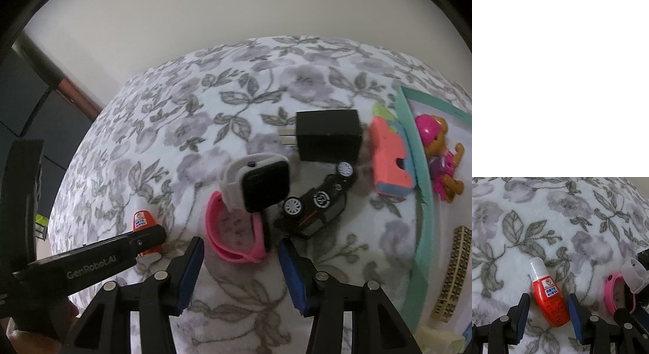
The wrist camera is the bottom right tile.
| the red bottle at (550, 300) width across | 26 millimeters |
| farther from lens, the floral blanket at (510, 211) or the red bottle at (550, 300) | the floral blanket |
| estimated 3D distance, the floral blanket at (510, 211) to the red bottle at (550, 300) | 125 millimeters |
